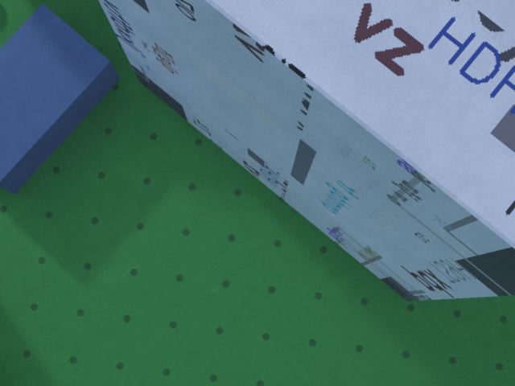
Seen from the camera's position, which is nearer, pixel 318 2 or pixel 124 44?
pixel 318 2

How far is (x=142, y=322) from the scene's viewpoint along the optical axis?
0.40 meters

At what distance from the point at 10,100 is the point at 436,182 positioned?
0.803 ft

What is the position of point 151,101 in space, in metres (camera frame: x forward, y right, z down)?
(0.417, -0.051, -0.044)

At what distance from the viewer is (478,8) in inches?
8.04

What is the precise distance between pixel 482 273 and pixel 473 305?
0.17 m

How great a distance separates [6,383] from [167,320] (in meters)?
0.08

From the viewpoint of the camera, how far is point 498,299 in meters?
0.41

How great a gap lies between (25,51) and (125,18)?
10.9cm

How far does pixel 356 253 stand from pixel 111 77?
141mm

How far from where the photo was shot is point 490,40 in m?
0.20

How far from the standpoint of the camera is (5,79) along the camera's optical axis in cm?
38.8

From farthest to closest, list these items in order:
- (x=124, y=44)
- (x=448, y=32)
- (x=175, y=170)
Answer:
(x=175, y=170), (x=124, y=44), (x=448, y=32)

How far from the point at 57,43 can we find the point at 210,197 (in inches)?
3.94

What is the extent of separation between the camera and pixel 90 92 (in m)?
0.40

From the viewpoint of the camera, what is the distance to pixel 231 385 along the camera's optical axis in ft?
1.31

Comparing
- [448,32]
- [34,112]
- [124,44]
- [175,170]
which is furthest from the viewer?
[175,170]

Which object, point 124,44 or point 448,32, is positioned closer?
point 448,32

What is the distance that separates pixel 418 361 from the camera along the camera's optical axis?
40.1 centimetres

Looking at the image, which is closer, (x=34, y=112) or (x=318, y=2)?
(x=318, y=2)

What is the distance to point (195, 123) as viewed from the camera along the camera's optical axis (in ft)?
1.31

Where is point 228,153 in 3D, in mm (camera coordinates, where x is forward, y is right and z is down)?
(409, -14, -19)

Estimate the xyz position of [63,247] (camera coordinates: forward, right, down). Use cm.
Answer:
(40.7, -9.2, 2.6)
